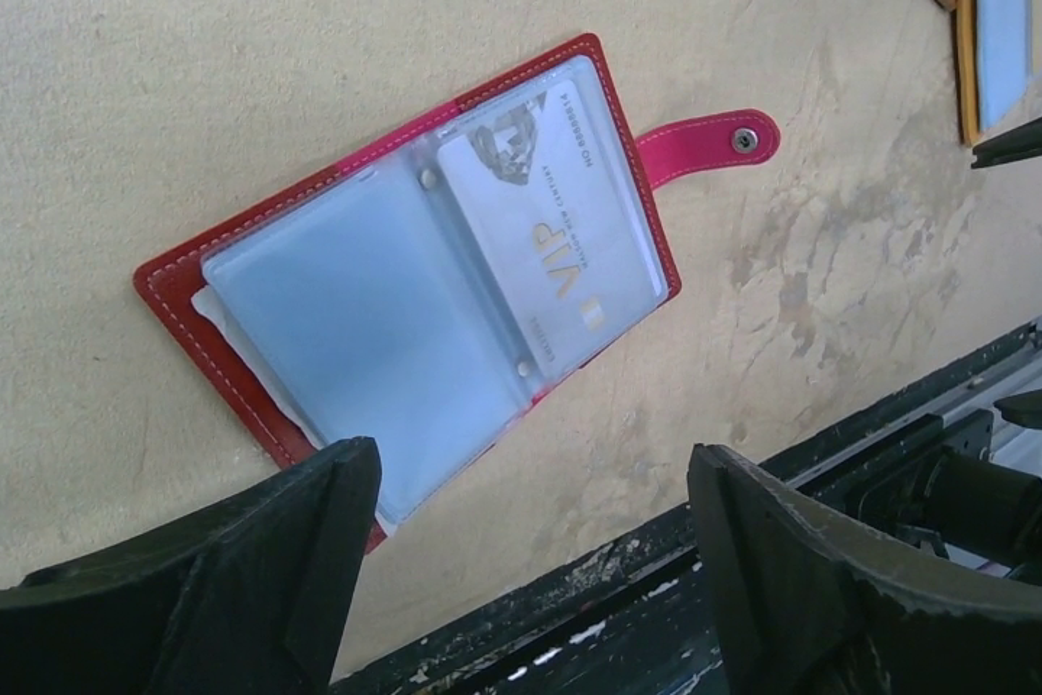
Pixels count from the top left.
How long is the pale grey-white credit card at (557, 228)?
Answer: That's around 0.090 m.
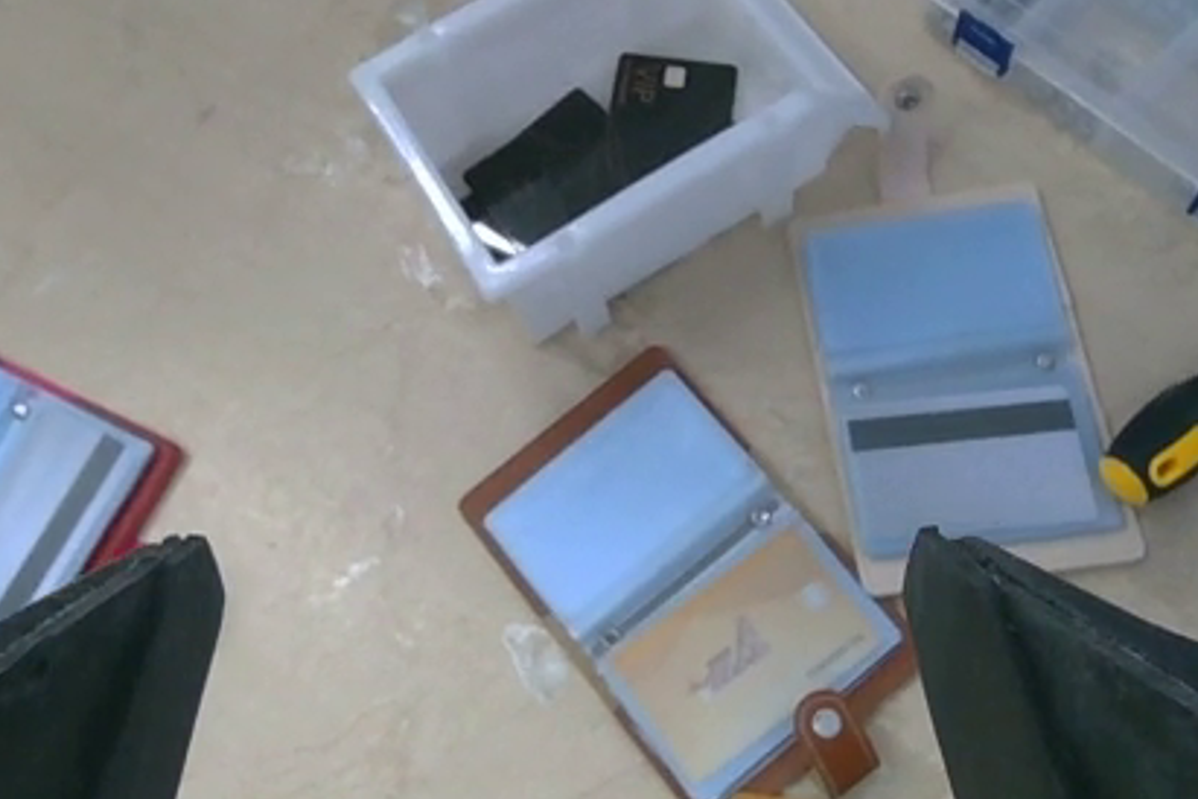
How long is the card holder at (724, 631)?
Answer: That's around 0.171 m.
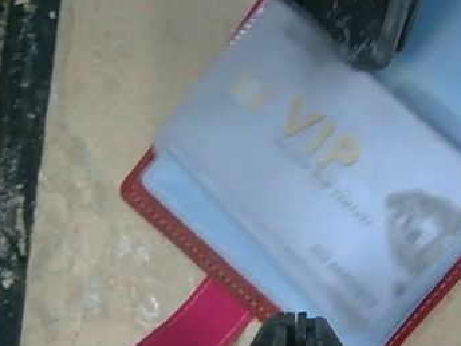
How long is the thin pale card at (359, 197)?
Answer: That's around 0.091 m.
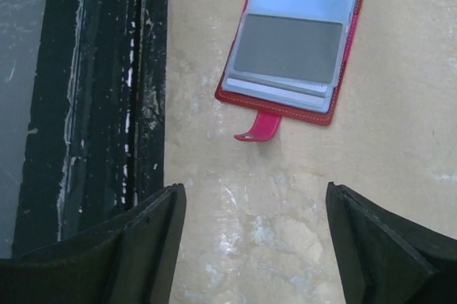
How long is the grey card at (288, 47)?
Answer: That's around 0.091 m.
